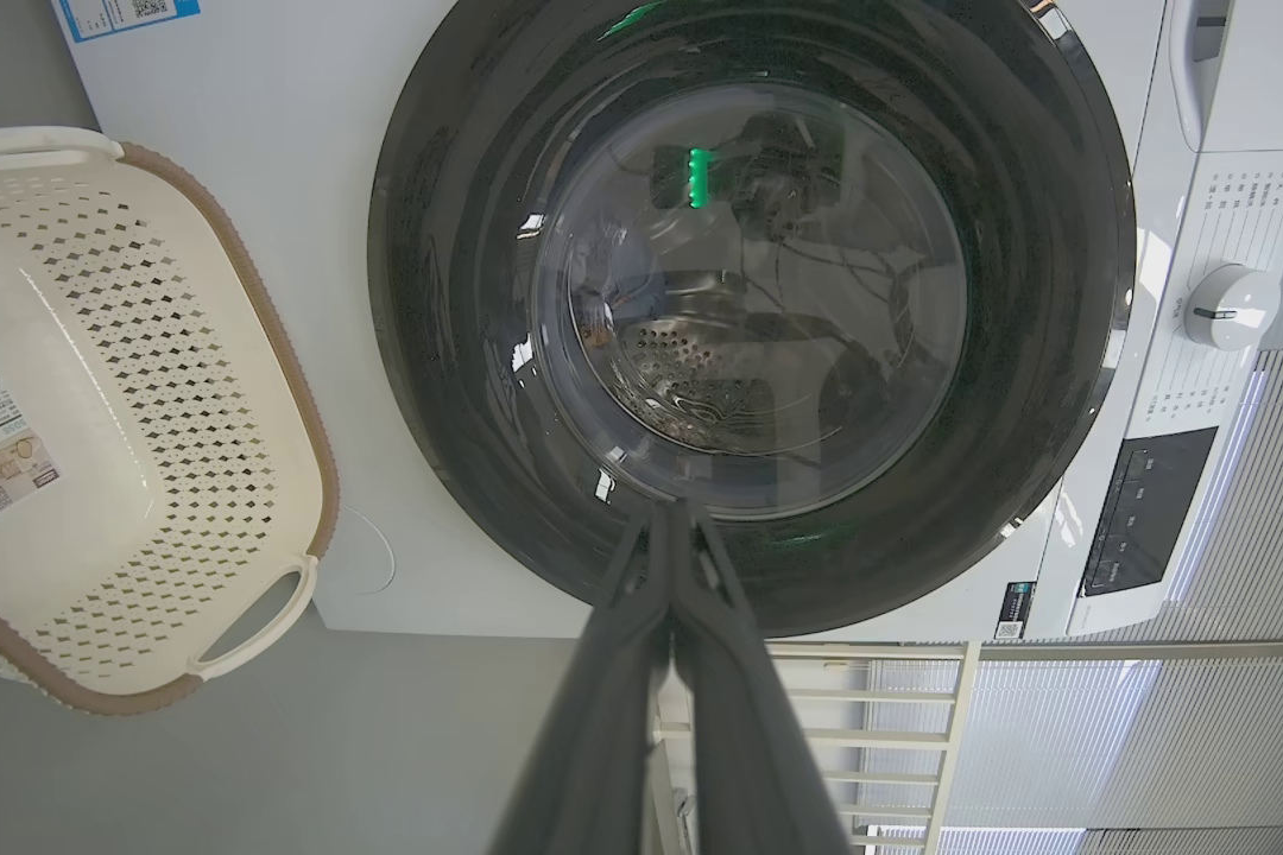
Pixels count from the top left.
**Before I do anything, I need to know how wide the white knob is.**
approx. 1.8 inches

**Could you tell me how far apart the white knob at 1234,301 and the cream basket at 131,464 really are?**
approx. 28.8 inches

**Which of the two, the cream basket or the white knob, is further from the camera?**
the cream basket

**Find the depth of the washing machine.**
approx. 15.1 inches

